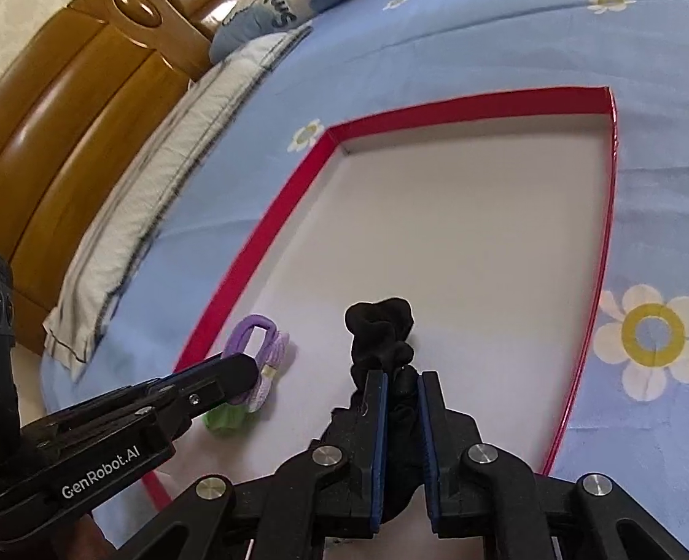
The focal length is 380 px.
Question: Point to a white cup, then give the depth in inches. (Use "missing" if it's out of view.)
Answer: missing

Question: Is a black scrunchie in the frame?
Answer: yes

